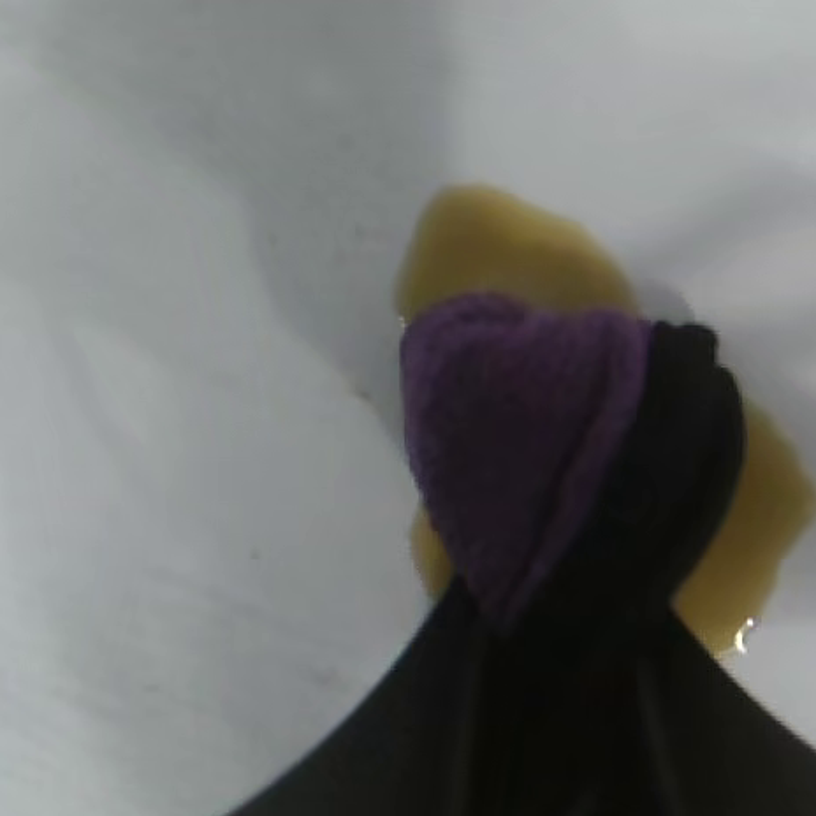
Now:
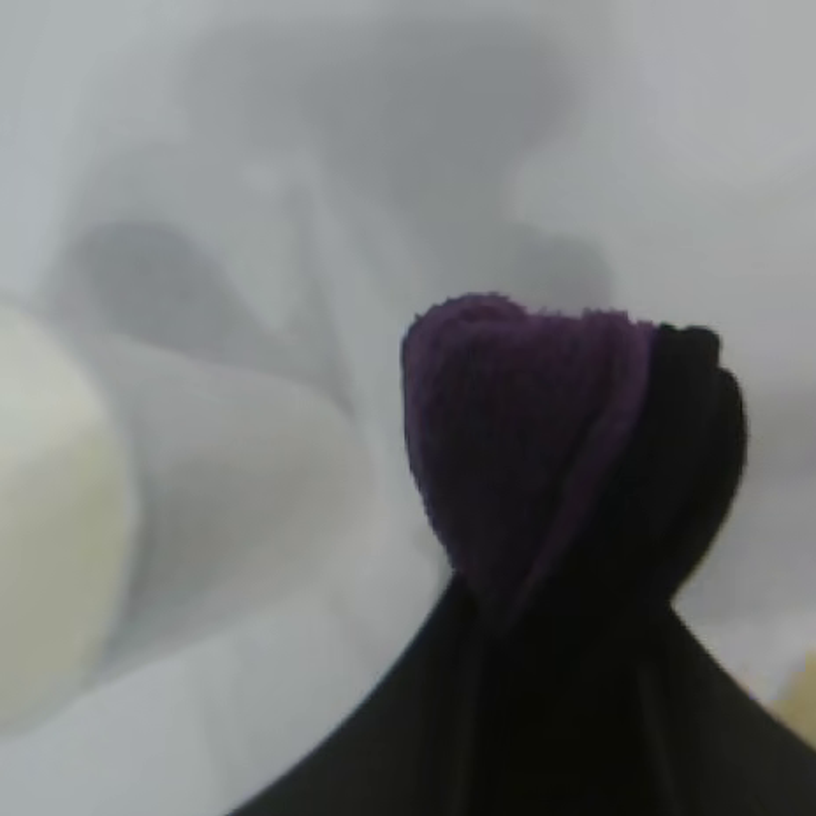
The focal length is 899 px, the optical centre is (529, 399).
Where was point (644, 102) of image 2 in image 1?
out of view
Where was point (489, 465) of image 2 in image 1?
moved
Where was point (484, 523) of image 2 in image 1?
moved
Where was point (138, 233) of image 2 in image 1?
out of view
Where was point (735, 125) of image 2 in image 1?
out of view
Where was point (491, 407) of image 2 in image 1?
moved
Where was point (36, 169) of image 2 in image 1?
out of view
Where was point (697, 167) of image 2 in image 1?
out of view
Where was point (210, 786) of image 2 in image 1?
out of view
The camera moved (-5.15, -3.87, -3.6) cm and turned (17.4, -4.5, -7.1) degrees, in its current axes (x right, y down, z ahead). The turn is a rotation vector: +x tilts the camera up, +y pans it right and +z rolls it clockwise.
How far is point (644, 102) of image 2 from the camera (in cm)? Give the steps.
Same point in image 1: out of view, so can't triangulate
Depth by eye ≈ 19.3 cm
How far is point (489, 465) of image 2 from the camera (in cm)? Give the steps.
Same point in image 1: it moved, so can't triangulate
Depth by eye ≈ 10.6 cm
